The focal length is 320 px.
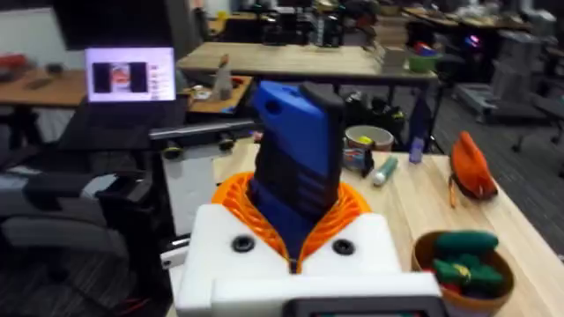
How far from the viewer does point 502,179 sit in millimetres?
2511

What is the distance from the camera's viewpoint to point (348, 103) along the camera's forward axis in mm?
2783

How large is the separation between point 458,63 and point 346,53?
6.338 ft

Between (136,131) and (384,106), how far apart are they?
2.164m

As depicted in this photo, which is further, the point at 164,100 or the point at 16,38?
the point at 16,38

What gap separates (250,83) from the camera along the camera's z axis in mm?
1897

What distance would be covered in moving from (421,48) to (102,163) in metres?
2.355

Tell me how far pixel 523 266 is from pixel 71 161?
1.809 metres

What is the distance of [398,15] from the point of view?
8.368 feet

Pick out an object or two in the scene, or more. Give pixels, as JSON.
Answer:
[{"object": "screwdriver", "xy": [298, 167]}]

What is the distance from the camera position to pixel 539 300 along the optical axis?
540mm

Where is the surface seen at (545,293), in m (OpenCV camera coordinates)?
(0.446, 0.241, 0.553)

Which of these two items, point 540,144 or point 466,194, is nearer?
point 466,194

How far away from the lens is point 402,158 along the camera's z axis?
3.087 ft

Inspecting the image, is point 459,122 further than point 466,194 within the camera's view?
Yes

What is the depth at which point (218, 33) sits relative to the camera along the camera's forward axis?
3972 mm

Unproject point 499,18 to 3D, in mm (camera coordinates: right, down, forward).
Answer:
(2586, -1645, 3906)

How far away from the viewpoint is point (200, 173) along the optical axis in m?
0.383
